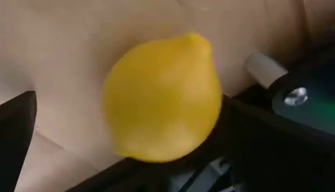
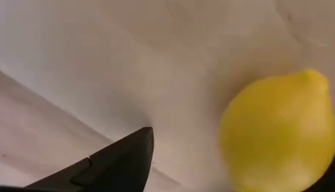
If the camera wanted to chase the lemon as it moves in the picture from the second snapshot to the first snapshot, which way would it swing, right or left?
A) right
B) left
B
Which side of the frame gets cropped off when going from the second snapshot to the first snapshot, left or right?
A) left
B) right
A
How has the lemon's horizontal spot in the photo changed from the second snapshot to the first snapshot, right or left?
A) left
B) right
A
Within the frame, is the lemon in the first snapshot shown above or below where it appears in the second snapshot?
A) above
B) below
A
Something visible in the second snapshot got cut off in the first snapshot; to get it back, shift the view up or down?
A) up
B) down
A
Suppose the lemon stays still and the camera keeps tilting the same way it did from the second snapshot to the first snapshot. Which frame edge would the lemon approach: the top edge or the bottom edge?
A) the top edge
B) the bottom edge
A
